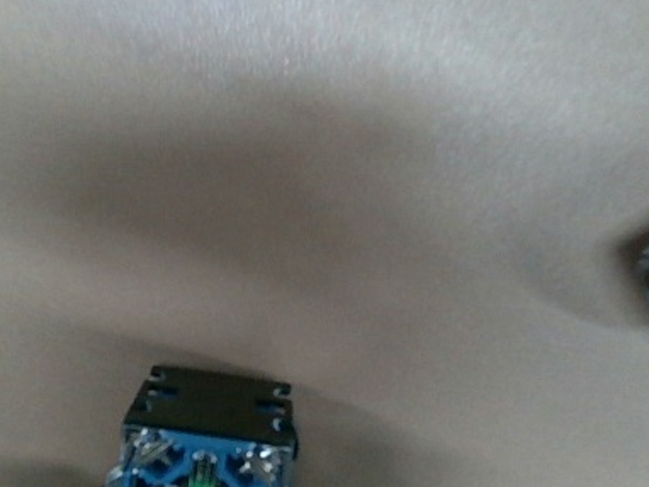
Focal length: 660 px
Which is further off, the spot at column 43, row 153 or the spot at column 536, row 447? The spot at column 536, row 447
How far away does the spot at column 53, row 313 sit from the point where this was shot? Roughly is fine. ~0.14 meters
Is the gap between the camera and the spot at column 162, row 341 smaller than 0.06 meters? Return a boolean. False
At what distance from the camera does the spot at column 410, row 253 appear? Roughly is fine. ~0.14 meters
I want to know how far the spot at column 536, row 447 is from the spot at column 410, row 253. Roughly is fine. ~0.06 meters
